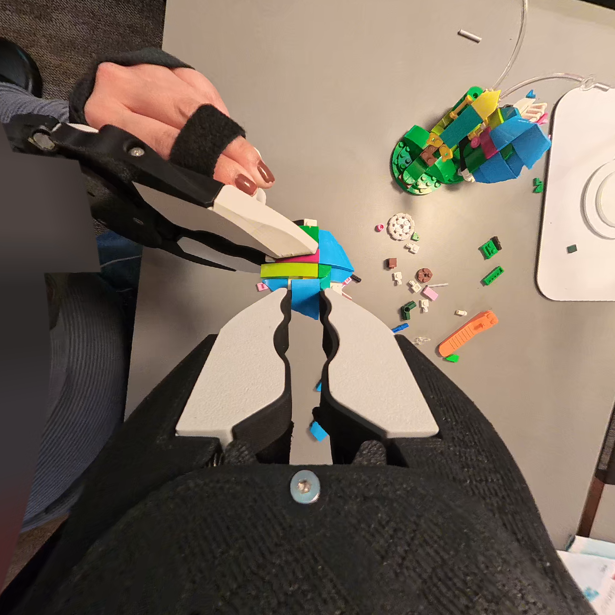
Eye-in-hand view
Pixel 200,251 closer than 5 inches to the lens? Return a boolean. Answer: False
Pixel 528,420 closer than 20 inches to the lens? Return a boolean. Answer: True
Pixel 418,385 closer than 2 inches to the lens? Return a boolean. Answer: False
